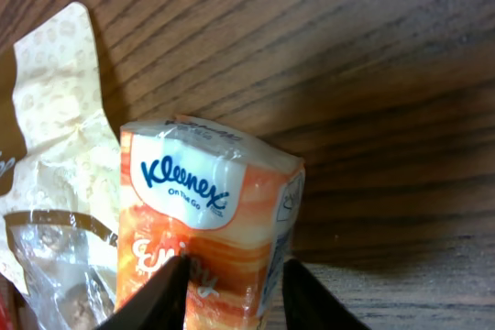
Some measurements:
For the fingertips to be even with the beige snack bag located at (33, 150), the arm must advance 3.4 centimeters.
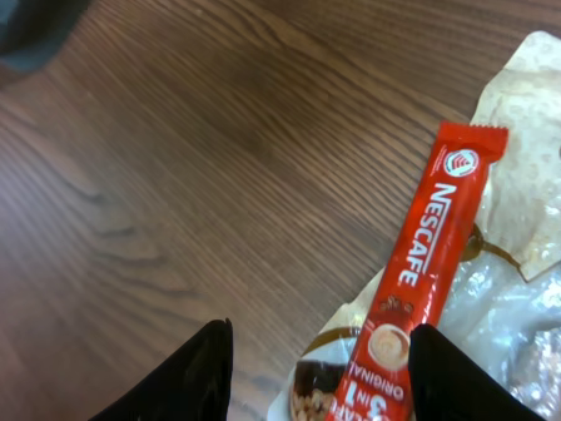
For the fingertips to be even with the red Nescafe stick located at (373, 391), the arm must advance 4.5 centimeters.
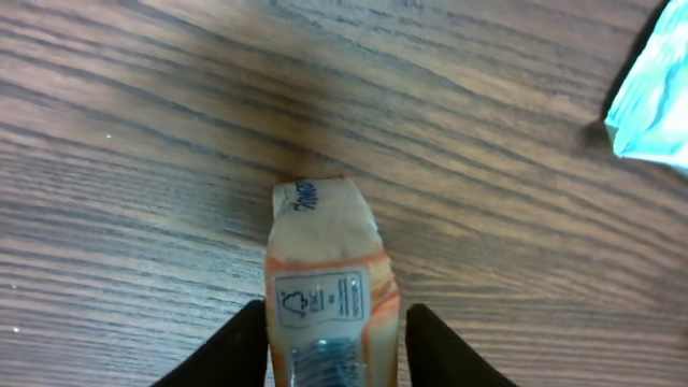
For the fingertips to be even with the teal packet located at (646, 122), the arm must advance 3.7 centimeters.
